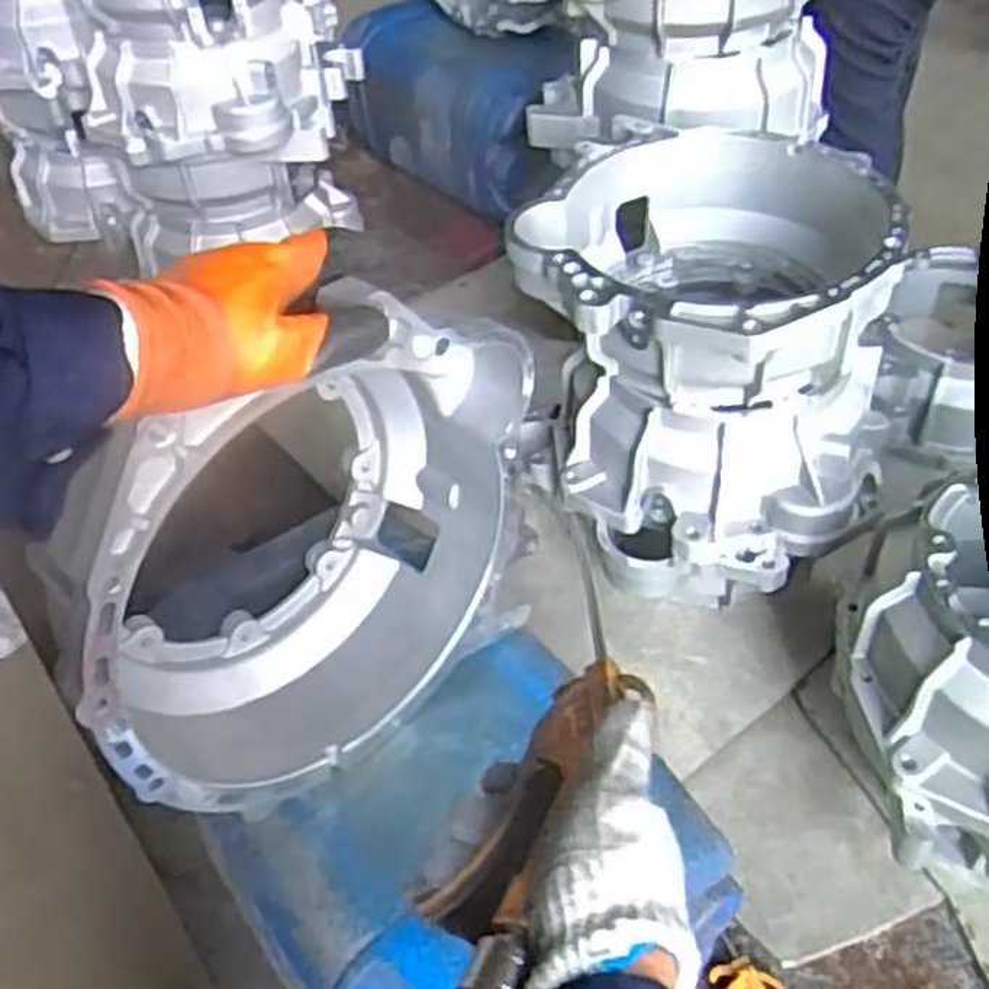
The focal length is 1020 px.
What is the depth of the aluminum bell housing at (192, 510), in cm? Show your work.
Opposite edges: (63, 694), (534, 368)
Real span ≈ 36.7 cm
Span in the image = √((534 - 63)² + (694 - 368)²) = 573 px
Distance from the camera = focal length · real span / span in the image = 1020 · 36.7 / 573 = 65.3 cm
